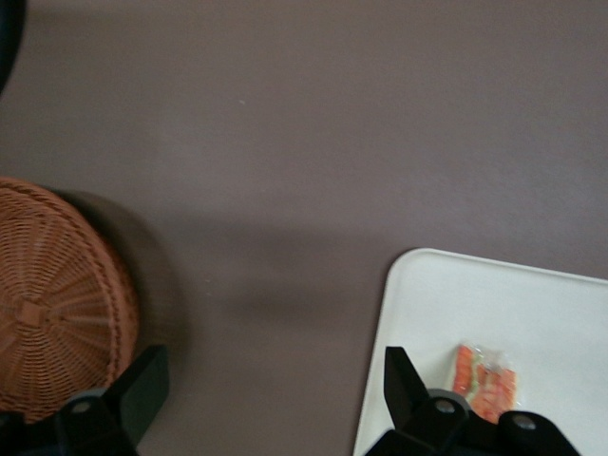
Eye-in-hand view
How far ahead along the tool axis is the basket at (52, 303) from the TCP? Answer in m. Number only. 0.225
Estimate the left/right move needed to align the gripper with the basket at (52, 303). Answer in m. left: 0.260
